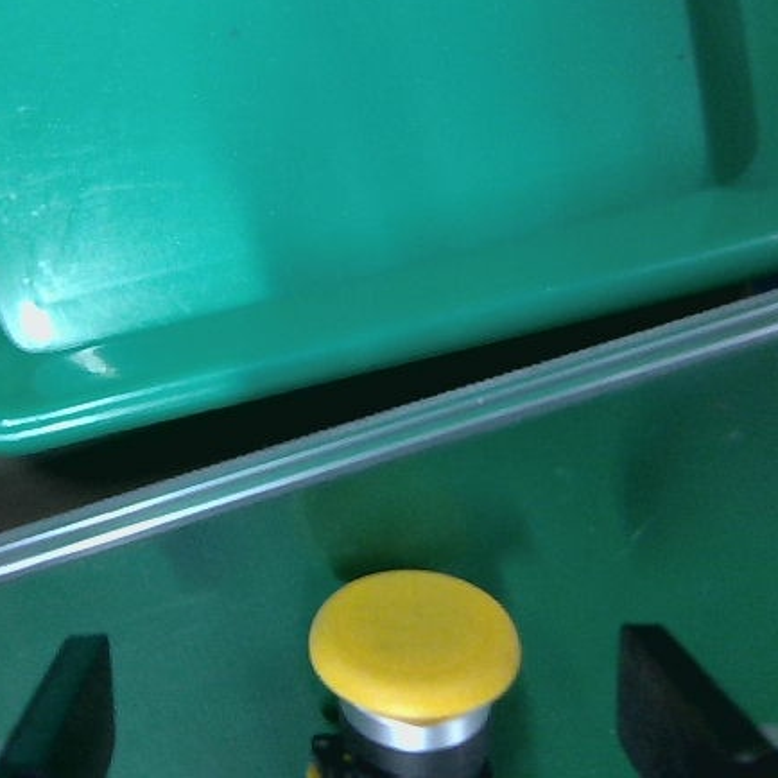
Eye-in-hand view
### If the robot kept only the left half of the image, would the part of the green tray at (169, 167) still be visible?
yes

### If air were blown at the green tray at (169, 167) from the outside inward toward the photo's middle, which way would the green tray at (169, 167) be pushed, right or left?
right

